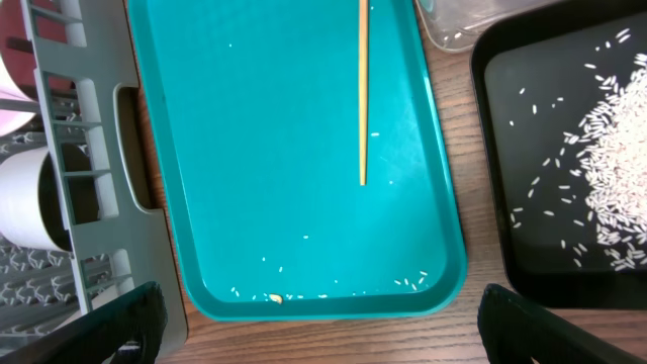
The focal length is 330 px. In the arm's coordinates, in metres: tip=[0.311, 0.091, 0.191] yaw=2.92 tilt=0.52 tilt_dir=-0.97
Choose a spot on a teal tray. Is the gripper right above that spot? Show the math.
Teal tray: pixel (299, 236)
Going straight down, the gripper lands at: (413, 204)
Offset right in the picture ≈ -0.107 m
Offset up in the picture ≈ -0.038 m
Picture right, in the arm's axes = (cos(yaw), sin(yaw)) = (cos(2.92), sin(2.92)) = (-0.976, 0.220)
Picture up, in the arm's axes = (-sin(yaw), cos(yaw)) = (-0.220, -0.976)
Move = offset right * picture right + offset up * picture up = -0.107 * (-0.976, 0.220) + (-0.038) * (-0.220, -0.976) = (0.113, 0.014) m
Target = tip + move = (0.311, 0.091) + (0.113, 0.014) = (0.424, 0.105) m
Distance to move = sqrt(0.113^2 + 0.014^2) = 0.114 m
Lined up (within 0.02 m)? 0.114 >= 0.02, so no
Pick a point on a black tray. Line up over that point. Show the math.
Black tray: pixel (576, 24)
Going straight down, the gripper lands at: (413, 204)
Offset right in the picture ≈ 0.102 m
Offset up in the picture ≈ 0.128 m
Picture right, in the arm's axes = (cos(yaw), sin(yaw)) = (cos(2.92), sin(2.92)) = (-0.976, 0.220)
Picture up, in the arm's axes = (-sin(yaw), cos(yaw)) = (-0.220, -0.976)
Move = offset right * picture right + offset up * picture up = 0.102 * (-0.976, 0.220) + 0.128 * (-0.220, -0.976) = (-0.128, -0.102) m
Target = tip + move = (0.311, 0.091) + (-0.128, -0.102) = (0.183, -0.011) m
Distance to move = sqrt((-0.128)^2 + (-0.102)^2) = 0.164 m
Already lined up (within 0.02 m)? 0.164 >= 0.02, so no
